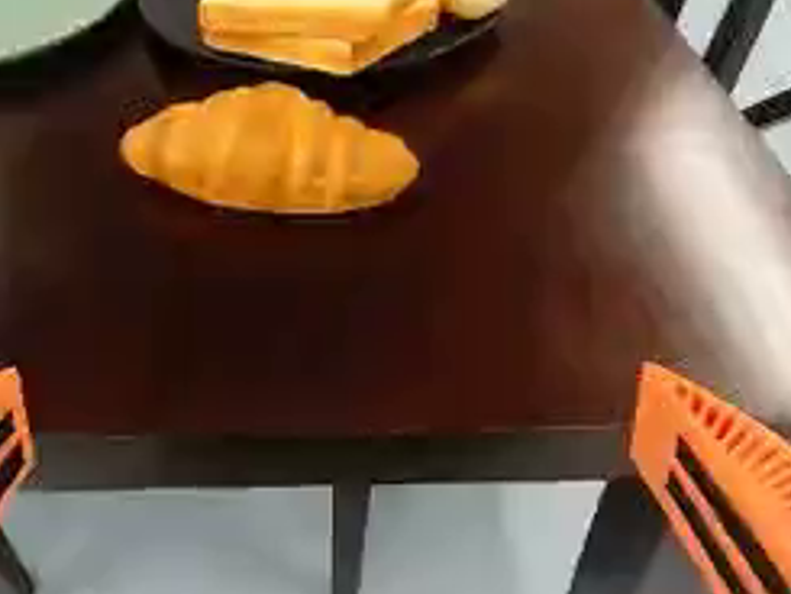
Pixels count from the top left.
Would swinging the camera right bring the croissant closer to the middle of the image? no
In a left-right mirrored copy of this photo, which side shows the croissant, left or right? right
